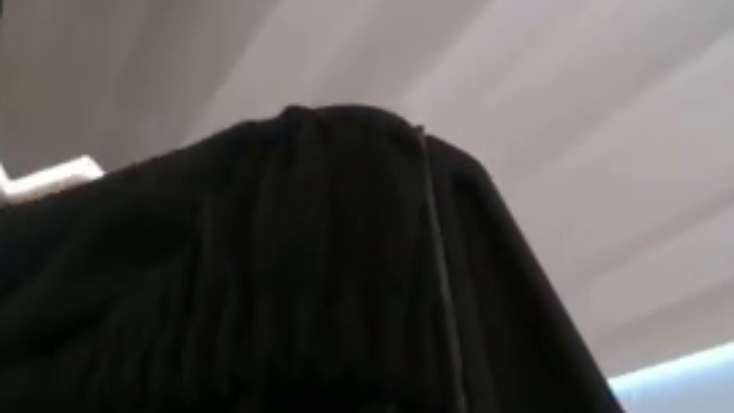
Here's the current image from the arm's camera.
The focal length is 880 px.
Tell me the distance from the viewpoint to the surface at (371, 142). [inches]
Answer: 4.6
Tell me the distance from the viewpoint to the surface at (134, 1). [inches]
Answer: 39.3
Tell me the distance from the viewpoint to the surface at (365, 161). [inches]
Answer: 4.5
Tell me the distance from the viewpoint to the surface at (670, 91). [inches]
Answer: 34.8
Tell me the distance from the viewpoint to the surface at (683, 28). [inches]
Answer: 31.7
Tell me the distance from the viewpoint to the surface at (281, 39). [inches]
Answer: 37.1
